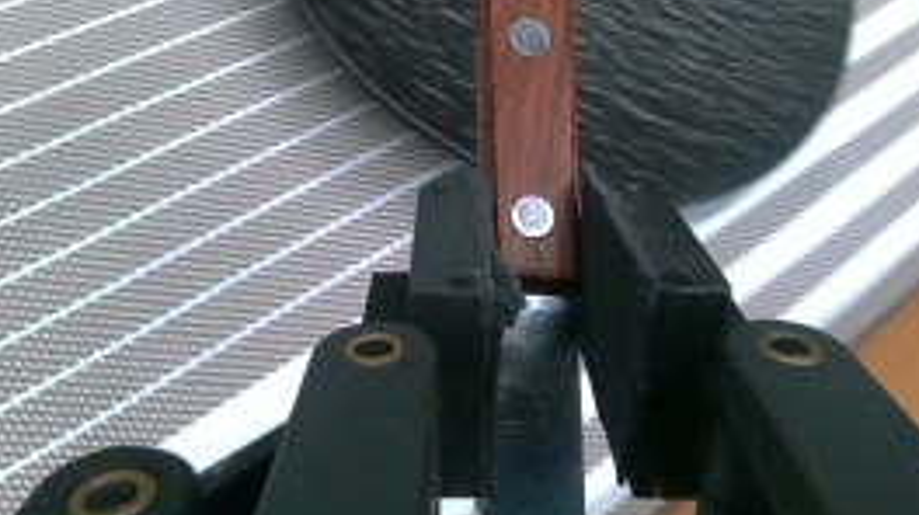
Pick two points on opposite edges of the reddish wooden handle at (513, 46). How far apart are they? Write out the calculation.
Real size ≈ 1.4 cm
Opposite edges: (477, 47), (571, 45)
Apparent size = √((571 - 477)² + (47 - 45)²) = 94 px
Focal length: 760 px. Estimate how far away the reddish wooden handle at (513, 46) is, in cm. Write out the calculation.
Distance from the camera = focal length · real size / apparent size = 760 · 1.4 / 94 = 11.3 cm
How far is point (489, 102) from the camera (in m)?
0.106
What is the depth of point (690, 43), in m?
0.245
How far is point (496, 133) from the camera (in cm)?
10.4
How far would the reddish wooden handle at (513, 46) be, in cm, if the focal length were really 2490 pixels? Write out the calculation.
Distance from the camera = focal length · real size / apparent size = 2490 · 1.4 / 94 = 37.1 cm
